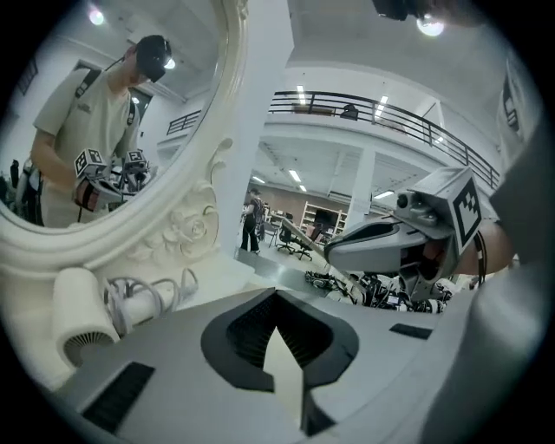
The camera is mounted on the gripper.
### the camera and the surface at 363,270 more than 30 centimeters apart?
No

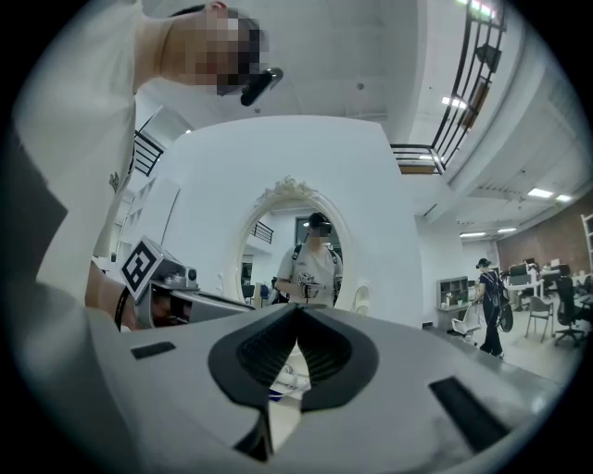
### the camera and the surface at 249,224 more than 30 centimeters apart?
Yes

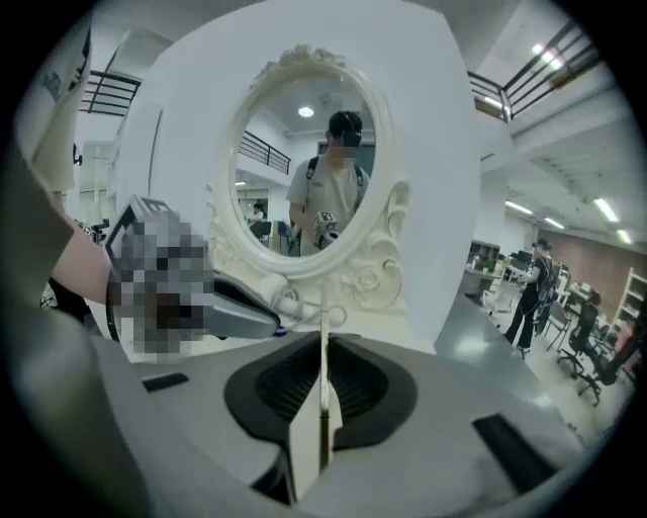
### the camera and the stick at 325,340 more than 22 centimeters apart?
No

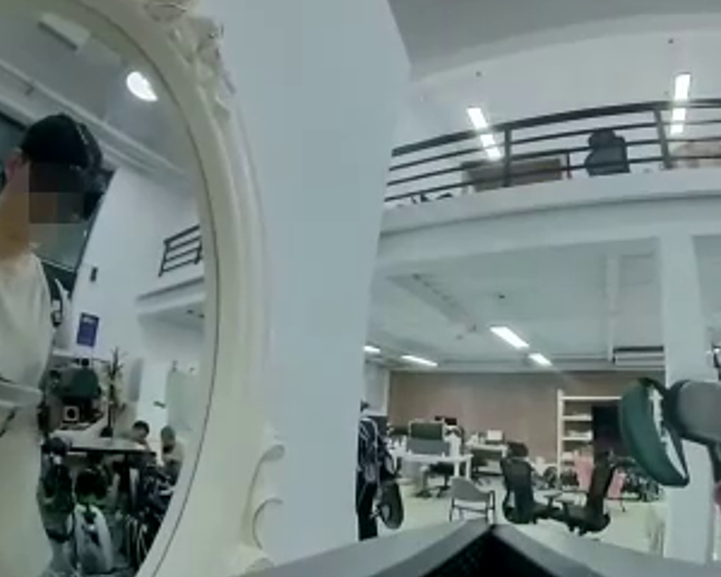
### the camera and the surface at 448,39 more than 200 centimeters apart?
Yes

